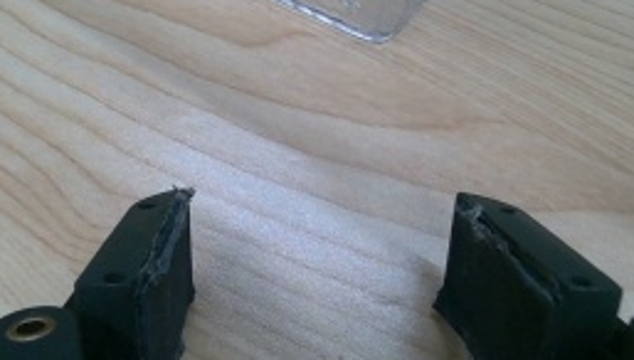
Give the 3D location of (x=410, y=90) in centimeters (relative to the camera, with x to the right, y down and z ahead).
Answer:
(2.3, -2.2, 13.8)

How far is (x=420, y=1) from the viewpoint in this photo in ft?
0.487

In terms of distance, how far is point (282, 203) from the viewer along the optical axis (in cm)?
11.9

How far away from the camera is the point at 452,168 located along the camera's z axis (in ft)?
0.414

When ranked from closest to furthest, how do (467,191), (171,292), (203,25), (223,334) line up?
(171,292) → (223,334) → (467,191) → (203,25)

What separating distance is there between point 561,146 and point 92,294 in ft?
0.363

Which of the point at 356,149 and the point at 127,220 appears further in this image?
the point at 356,149

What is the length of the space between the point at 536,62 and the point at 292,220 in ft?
0.258

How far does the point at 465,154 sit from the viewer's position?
0.422 feet

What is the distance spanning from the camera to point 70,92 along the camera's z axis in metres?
0.132

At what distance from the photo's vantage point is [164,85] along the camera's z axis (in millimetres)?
135

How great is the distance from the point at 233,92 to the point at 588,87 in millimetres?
89

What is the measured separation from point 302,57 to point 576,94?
0.069 meters

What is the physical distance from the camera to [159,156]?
123 millimetres

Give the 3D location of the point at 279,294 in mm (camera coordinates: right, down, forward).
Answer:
(-8, 23, 107)

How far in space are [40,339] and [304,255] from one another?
61 mm

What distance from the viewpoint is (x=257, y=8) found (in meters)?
0.151

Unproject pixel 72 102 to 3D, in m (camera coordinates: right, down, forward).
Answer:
(-0.061, -0.019, 0.131)

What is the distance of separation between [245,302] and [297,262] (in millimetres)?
14

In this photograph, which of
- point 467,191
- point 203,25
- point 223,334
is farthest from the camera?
point 203,25

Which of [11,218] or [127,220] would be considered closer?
[127,220]

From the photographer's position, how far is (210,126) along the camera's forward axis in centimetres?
12.9

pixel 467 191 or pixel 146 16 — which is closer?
pixel 467 191
